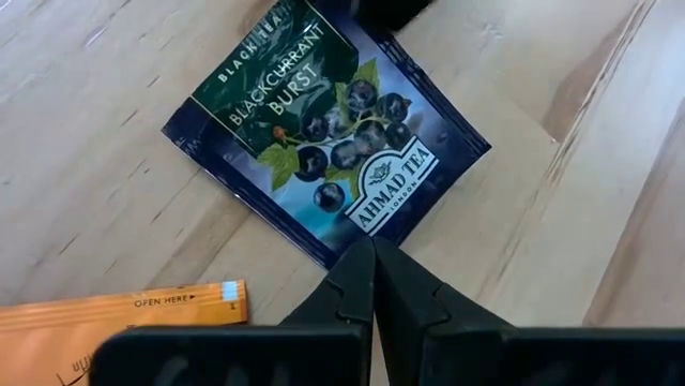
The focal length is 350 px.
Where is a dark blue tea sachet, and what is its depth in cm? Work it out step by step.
Location: (319, 124)
Edge pixels: (238, 47), (421, 218)
Size in pixels = √((421 - 238)² + (218 - 47)²) = 250 px
Physical size ≈ 6.7 cm
Depth = focal length · physical size / size in pixels = 350 · 6.7 / 250 = 9.4 cm
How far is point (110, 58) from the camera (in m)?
0.083
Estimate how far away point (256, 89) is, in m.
0.090
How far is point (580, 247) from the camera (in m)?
0.112
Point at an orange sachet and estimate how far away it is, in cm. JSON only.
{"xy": [54, 332], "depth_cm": 7.6}
